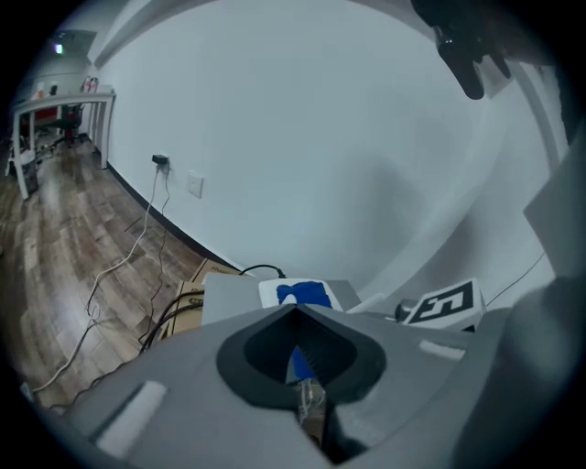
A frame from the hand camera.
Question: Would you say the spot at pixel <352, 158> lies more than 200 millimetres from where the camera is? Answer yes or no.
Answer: Yes.

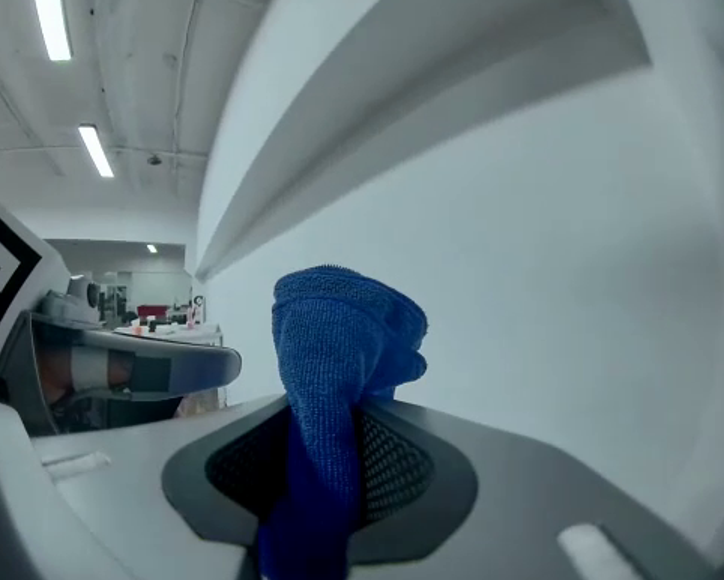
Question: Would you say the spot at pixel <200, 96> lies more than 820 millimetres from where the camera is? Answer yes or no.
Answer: Yes.

